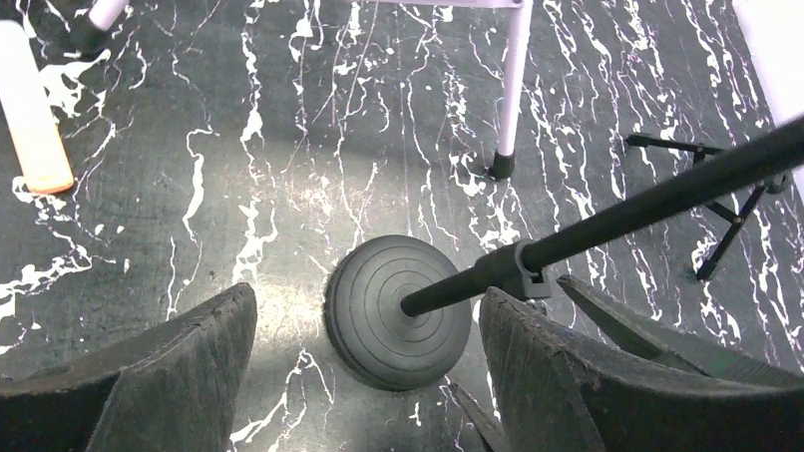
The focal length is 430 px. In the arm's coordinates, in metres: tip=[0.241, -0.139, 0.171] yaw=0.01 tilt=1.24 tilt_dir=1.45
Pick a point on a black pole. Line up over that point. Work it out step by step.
Black pole: at (770, 155)
Where the gripper would land: (283, 342)
Error right in the image ≈ 0.075 m
Error up in the image ≈ 0.023 m
Image right, in the arm's axes = (cos(yaw), sin(yaw)) = (cos(0.01), sin(0.01)) = (1.000, 0.010)
Image up, in the arm's axes = (-sin(yaw), cos(yaw)) = (-0.010, 1.000)
Move = error right * image right + error up * image up = 0.075 * (1.000, 0.010) + 0.023 * (-0.010, 1.000) = (0.075, 0.024) m
Target = tip + move = (0.241, -0.139) + (0.075, 0.024) = (0.316, -0.115) m
Distance to move = sqrt(0.075^2 + 0.024^2) = 0.079 m
Lined up already (within 0.02 m)? 0.079 >= 0.02, so no
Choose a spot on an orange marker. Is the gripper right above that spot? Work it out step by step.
Orange marker: at (41, 155)
Where the gripper would land: (283, 342)
Error right in the image ≈ -0.156 m
Error up in the image ≈ 0.102 m
Image right, in the arm's axes = (cos(yaw), sin(yaw)) = (cos(0.01), sin(0.01)) = (1.000, 0.010)
Image up, in the arm's axes = (-sin(yaw), cos(yaw)) = (-0.010, 1.000)
Move = error right * image right + error up * image up = -0.156 * (1.000, 0.010) + 0.102 * (-0.010, 1.000) = (-0.157, 0.100) m
Target = tip + move = (0.241, -0.139) + (-0.157, 0.100) = (0.084, -0.039) m
Distance to move = sqrt((-0.157)^2 + 0.100^2) = 0.186 m
Lined up (within 0.02 m)? 0.186 >= 0.02, so no
